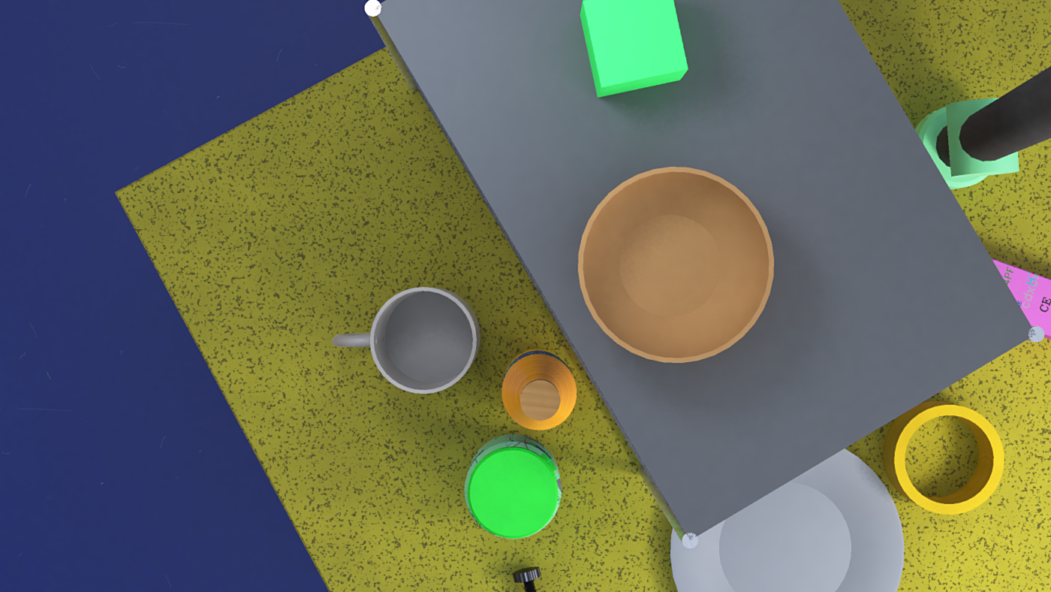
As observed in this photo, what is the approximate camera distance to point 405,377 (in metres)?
1.448

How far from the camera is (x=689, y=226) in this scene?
106.1cm

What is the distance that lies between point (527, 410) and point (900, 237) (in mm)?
322

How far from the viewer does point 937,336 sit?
41.95 inches

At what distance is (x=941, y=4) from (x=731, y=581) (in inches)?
21.26

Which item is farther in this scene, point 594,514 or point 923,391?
point 594,514

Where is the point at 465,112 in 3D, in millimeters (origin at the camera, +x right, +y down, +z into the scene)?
(-38, -117, 1065)

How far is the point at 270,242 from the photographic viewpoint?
147.6cm

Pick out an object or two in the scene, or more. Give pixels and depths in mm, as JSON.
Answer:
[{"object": "cube", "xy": [632, 43], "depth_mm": 1011}, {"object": "bowl", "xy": [676, 264], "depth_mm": 1061}]

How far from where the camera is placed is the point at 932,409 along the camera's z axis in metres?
1.429

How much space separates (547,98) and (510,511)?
0.435 meters

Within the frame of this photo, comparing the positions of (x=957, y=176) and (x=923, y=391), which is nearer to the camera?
(x=923, y=391)

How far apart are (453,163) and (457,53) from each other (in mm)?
413

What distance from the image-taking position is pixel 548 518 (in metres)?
1.377

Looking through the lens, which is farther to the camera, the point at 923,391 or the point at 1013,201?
the point at 1013,201

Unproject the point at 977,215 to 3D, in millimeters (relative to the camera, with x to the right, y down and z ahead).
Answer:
(398, -70, 1476)

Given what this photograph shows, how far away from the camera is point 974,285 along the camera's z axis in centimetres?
106.5

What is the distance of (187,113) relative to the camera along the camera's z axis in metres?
2.163
